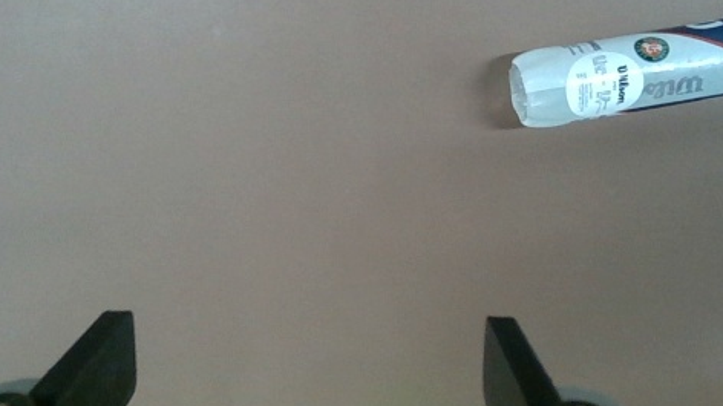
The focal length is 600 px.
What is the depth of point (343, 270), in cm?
64.8
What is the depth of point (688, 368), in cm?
66.5
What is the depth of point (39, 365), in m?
0.679
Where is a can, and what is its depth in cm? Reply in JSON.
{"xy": [696, 62], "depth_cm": 52.5}
